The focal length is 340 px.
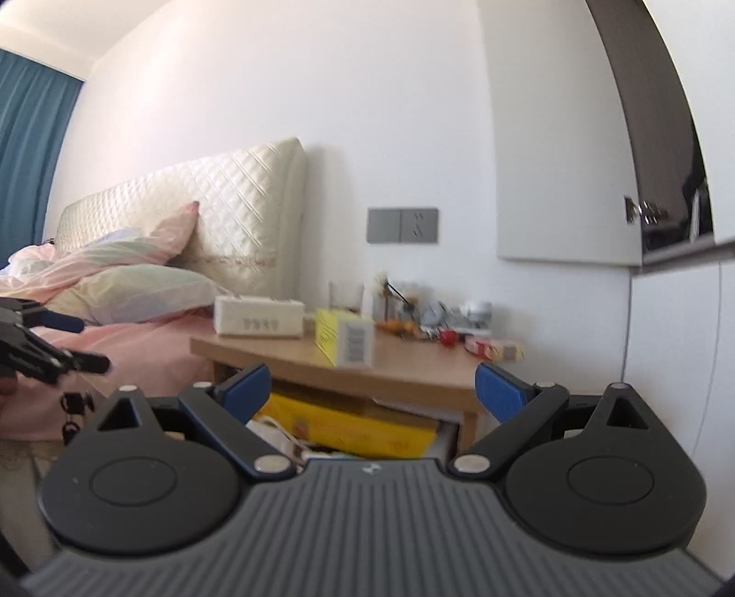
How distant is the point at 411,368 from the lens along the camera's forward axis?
1.180 feet

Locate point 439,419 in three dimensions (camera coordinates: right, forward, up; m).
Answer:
(0.074, 0.359, -0.152)

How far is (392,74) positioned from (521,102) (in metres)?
0.363

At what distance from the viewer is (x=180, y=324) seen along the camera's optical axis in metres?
0.570

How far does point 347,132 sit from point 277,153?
19.4 cm

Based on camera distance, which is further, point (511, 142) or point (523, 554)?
point (511, 142)

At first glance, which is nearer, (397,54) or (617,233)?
(617,233)

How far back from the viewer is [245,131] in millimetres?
977

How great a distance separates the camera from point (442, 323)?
670mm

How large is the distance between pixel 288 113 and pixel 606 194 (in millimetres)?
891

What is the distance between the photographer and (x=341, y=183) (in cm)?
85.4

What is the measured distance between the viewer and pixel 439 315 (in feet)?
2.192

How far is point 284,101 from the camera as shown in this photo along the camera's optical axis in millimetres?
930

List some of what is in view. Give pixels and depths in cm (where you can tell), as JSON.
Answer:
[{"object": "nightstand", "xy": [414, 368]}, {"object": "grey wall socket panel", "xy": [403, 225], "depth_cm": 79.4}, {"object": "yellow box", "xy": [344, 340], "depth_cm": 34.0}, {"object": "glass", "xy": [344, 294]}]

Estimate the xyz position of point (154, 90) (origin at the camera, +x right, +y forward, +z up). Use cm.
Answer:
(-108.4, 122.6, 95.6)

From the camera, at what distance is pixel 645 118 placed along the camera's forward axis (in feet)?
1.823

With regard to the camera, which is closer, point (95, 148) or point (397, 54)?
point (397, 54)

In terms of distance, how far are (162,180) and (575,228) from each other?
1.224 metres
